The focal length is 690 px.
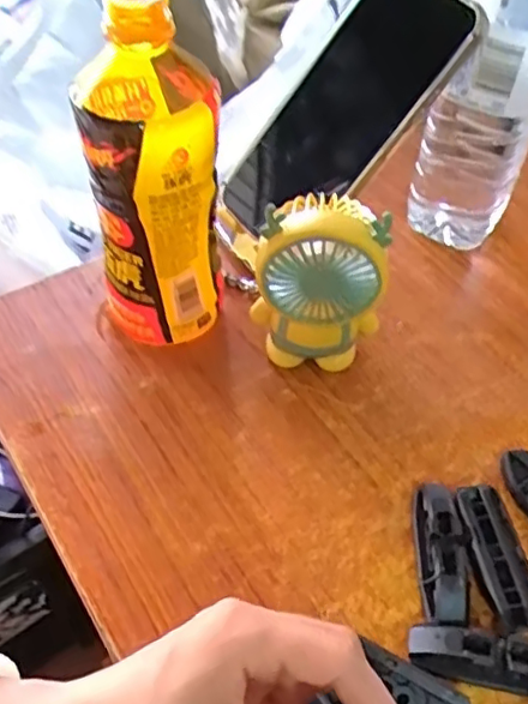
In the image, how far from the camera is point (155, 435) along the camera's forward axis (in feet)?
1.272

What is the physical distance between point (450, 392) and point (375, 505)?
0.093 metres

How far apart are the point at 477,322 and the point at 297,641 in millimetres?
279

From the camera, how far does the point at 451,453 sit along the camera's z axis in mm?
381

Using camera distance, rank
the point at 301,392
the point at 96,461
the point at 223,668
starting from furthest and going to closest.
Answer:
1. the point at 301,392
2. the point at 96,461
3. the point at 223,668

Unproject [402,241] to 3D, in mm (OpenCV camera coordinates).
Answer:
(96, -76, 487)

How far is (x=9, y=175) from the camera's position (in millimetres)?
761

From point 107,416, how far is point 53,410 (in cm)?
3.2

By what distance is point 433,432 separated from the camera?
0.391m

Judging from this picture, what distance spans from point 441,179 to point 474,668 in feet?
1.035

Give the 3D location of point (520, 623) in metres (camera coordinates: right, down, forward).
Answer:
(0.115, 0.122, 0.309)

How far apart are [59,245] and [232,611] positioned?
55.2 centimetres

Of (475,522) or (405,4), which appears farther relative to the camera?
(405,4)

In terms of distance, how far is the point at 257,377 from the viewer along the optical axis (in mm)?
412

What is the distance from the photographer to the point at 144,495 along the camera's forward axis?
360 mm

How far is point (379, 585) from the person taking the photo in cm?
33.0

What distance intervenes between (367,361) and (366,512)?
0.335 feet

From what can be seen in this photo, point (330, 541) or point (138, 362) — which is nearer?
point (330, 541)

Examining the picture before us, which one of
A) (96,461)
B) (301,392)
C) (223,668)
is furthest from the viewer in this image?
(301,392)

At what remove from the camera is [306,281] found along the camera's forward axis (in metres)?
0.359

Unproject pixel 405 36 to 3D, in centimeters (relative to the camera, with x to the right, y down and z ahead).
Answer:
(7.9, -17.8, 40.4)

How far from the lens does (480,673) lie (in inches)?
11.56
